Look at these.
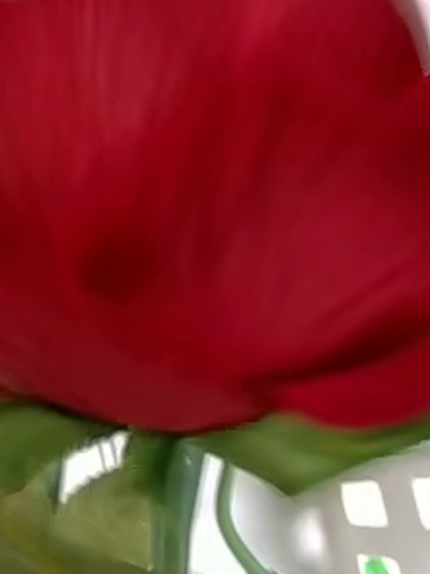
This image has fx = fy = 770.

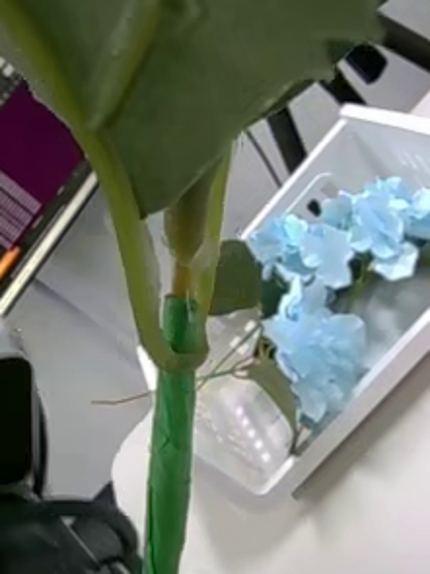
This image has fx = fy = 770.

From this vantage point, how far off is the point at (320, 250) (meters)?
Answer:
It's 0.738 m away.
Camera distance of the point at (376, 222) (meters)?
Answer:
The camera is 0.711 m from the point at (376, 222).
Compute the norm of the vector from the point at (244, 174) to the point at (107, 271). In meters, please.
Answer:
They're about 0.517 m apart.
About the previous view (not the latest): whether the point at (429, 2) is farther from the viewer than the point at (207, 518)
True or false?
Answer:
False.
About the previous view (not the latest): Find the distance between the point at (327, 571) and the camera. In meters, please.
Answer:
I'd say 0.265 m.
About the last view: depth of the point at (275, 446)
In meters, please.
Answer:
About 0.764 m.
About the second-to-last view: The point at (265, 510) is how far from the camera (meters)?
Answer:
0.265 m from the camera.
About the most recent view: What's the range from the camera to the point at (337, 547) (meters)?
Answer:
Roughly 0.624 m from the viewpoint.
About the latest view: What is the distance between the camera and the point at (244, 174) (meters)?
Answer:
Somewhere near 2.382 m.
